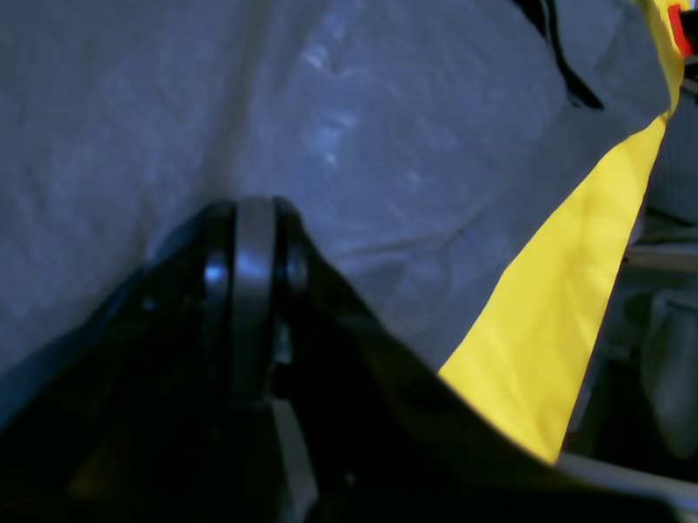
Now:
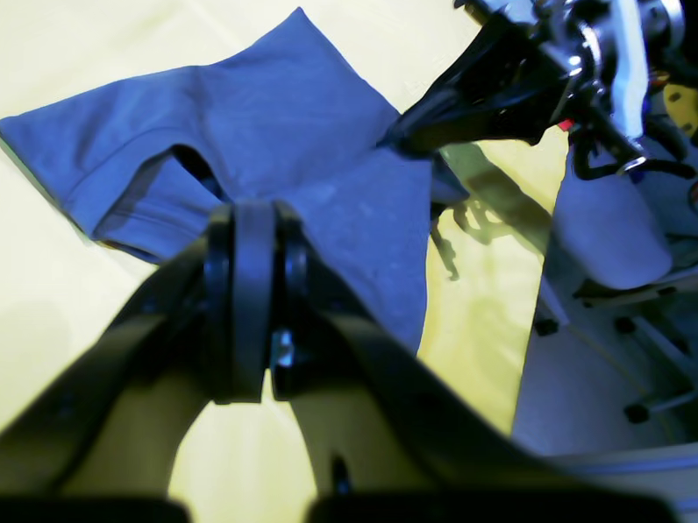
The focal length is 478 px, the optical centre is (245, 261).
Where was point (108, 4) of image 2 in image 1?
out of view
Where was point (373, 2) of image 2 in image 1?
out of view
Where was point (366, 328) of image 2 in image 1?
on the gripper
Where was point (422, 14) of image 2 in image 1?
out of view
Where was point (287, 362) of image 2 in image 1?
on the gripper
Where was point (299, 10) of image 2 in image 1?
out of view
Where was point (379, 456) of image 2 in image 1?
on the gripper
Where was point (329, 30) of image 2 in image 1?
out of view
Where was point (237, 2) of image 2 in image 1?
out of view
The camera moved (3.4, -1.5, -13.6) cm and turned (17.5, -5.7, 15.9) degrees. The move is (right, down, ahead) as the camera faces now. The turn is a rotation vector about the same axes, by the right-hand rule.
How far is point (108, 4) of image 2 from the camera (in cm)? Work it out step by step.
Same point in image 1: out of view, so can't triangulate
Estimated depth ≈ 33.8 cm
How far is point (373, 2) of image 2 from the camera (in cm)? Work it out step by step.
Same point in image 1: out of view, so can't triangulate
Estimated depth ≈ 53.5 cm
